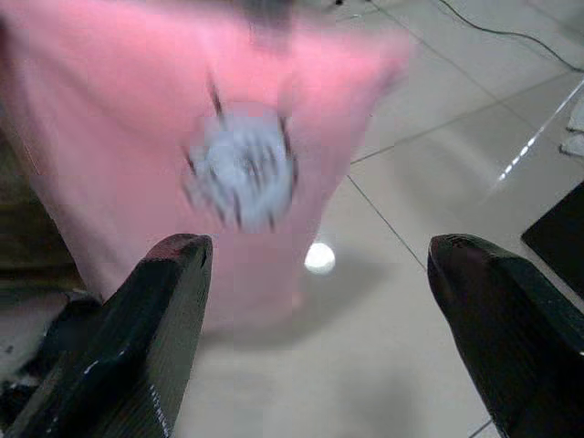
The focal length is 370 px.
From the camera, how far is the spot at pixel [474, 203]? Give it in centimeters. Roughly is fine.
83

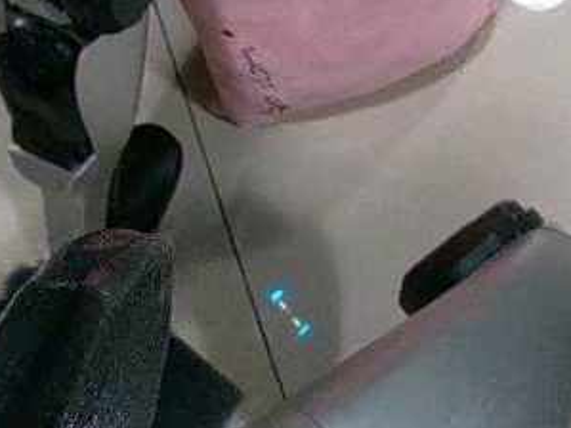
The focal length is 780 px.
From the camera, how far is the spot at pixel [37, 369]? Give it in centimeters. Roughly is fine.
7

